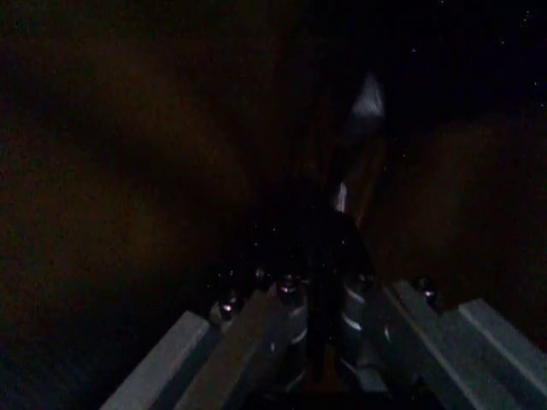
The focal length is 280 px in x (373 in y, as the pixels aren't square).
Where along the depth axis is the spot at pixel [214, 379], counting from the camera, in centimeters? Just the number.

6.0

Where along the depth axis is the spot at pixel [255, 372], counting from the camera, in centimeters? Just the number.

6.8

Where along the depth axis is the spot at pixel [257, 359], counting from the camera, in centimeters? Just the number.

6.8

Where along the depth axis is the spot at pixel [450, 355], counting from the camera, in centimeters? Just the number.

6.0

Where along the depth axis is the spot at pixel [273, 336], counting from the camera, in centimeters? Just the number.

7.5

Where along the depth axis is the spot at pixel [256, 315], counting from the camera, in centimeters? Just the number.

7.6

